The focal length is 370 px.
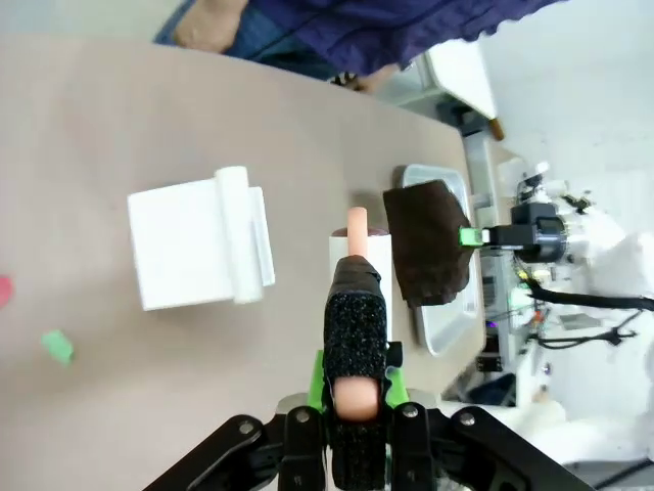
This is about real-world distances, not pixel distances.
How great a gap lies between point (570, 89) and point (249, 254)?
3.479m

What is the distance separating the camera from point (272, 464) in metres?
0.096

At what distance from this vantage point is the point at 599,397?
8.850 feet

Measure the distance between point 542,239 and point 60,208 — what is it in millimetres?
563

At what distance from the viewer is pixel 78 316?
0.254 m

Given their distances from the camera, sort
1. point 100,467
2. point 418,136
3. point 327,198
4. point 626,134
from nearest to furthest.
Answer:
point 100,467, point 327,198, point 418,136, point 626,134

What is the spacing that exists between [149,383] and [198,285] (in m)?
0.105

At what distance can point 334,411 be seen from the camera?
0.355ft

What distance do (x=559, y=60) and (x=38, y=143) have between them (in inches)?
137.82

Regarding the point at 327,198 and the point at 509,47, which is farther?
the point at 509,47

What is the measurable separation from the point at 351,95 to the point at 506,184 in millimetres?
1585

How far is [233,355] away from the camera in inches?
14.51

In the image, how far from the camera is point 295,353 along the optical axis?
1.426 ft

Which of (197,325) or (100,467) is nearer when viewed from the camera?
(100,467)

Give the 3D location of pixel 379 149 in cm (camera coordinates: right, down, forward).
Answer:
(8.9, -17.3, 61.4)

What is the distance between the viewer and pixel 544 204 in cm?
49.0

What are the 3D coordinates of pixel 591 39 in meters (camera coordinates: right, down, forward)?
(2.038, -1.634, 1.985)

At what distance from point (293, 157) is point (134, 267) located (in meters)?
0.246

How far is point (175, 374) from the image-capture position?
316mm

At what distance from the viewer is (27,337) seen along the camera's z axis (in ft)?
0.712

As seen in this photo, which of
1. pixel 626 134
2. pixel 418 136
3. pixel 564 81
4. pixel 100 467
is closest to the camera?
pixel 100 467

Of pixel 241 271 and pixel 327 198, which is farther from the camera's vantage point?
pixel 327 198

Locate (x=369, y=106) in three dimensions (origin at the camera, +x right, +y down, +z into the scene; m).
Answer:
(0.072, -0.248, 0.603)
